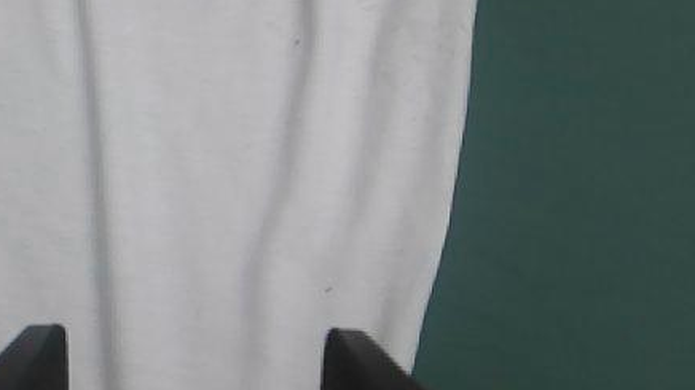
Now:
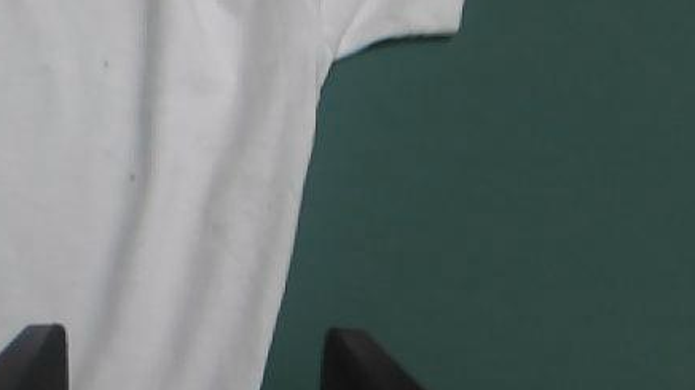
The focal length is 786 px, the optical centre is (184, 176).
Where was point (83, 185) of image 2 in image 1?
[250, 54]
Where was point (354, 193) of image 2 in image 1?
[532, 27]
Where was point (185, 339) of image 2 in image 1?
[365, 182]
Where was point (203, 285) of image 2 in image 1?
[378, 131]
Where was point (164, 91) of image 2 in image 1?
out of view
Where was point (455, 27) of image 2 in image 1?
out of view
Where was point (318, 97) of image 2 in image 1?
out of view
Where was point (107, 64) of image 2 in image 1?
out of view
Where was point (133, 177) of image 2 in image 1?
[297, 41]
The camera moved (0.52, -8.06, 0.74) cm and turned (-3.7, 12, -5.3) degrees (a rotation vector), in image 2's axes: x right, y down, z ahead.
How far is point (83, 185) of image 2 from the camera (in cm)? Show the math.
Match in image 1: (250, 54)
Lens distortion: small
Without the rotation = (250, 54) rotated by (3.7, -12, 5.3) degrees = (98, 0)
Shift in y = 0 − 185 = -185 px
Pixels from centre = 0 − 176 = -176 px
Depth = (focal length × move down − pixels from centre × move ahead) / shift = (786 × (-8.06) − (-176) × 0.74) / (-185) = (-6335.16 − (-130.24)) / (-185) = -6204.92 / (-185) = 33.5 cm
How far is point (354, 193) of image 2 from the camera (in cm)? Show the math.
Match in image 1: (532, 27)
Lens distortion: small
Without the rotation = (532, 27) rotated by (3.7, -12, 5.3) degrees = (366, 9)
Shift in y = 9 − 193 = -184 px
Pixels from centre = 9 − 176 = -167 px
Depth = (focal length × move down − pixels from centre × move ahead) / shift = (786 × (-8.06) − (-167) × 0.74) / (-184) = (-6335.16 − (-123.58)) / (-184) = -6211.58 / (-184) = 33.8 cm
